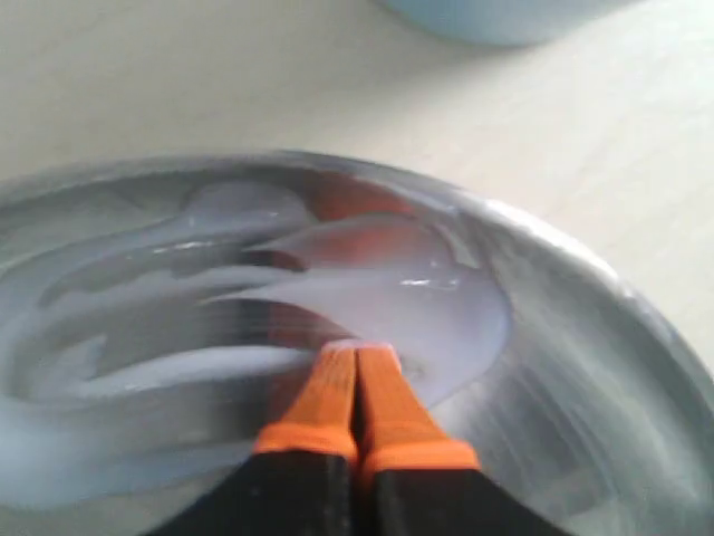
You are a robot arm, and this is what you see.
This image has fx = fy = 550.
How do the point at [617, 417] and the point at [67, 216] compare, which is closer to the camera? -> point at [67, 216]
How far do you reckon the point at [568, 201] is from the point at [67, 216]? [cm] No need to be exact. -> 10
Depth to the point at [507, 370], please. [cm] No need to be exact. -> 13
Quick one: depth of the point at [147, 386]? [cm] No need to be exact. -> 12
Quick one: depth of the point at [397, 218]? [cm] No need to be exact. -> 11
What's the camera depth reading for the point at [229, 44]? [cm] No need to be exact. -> 11
